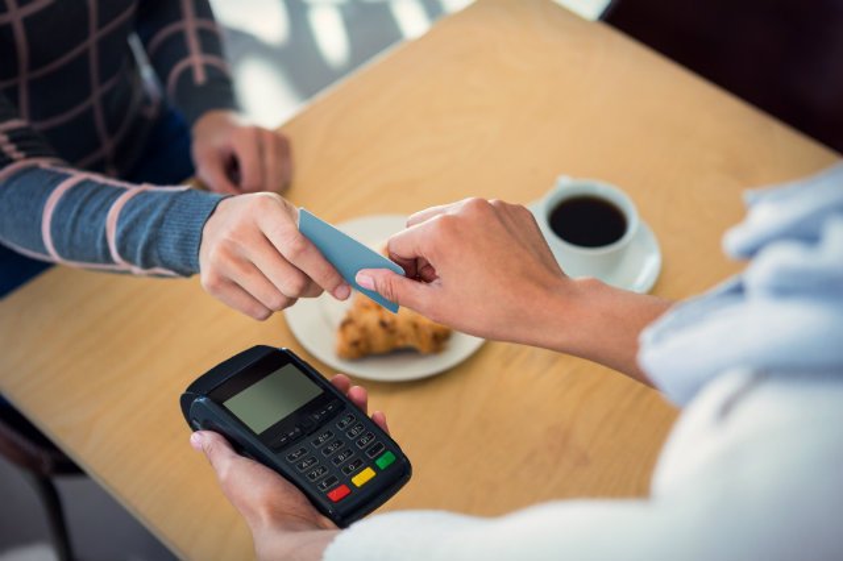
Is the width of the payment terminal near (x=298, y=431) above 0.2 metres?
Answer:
Nope
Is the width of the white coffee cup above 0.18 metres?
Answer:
Nope
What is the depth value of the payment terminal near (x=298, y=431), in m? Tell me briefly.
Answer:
The payment terminal near (x=298, y=431) sits about 1.076 metres away.
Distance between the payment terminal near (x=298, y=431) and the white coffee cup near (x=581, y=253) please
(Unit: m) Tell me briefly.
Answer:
Roughly 0.280 metres in a straight line.
